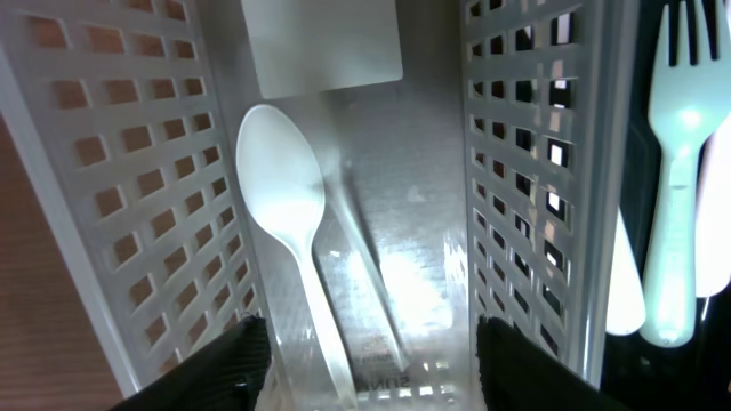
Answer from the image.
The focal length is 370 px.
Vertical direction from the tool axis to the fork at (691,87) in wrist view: up
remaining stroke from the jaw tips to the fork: 0.08 metres
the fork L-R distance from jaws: 0.13 metres to the right
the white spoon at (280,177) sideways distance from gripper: 0.04 metres to the left
